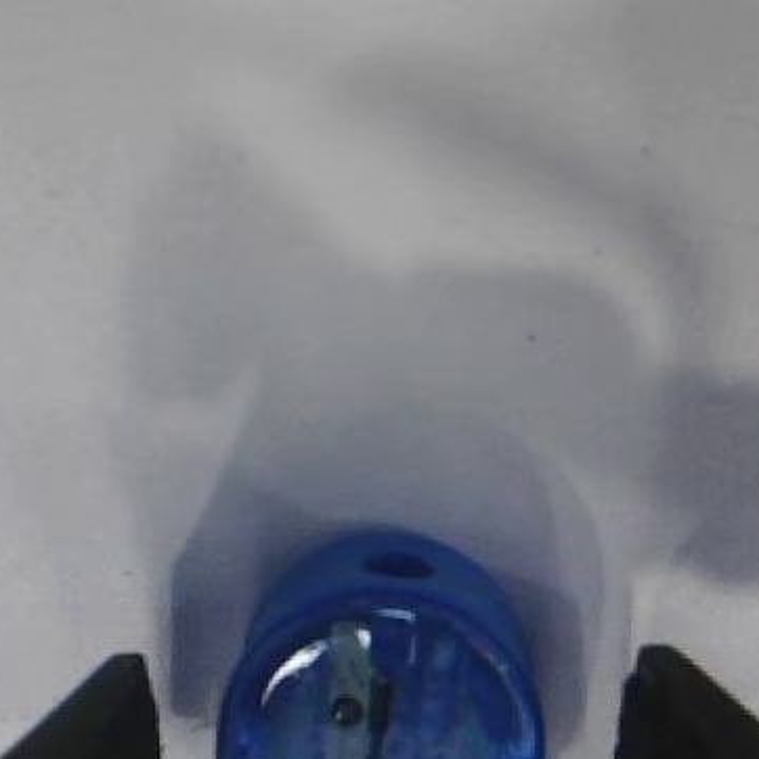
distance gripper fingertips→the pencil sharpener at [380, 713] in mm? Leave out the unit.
8
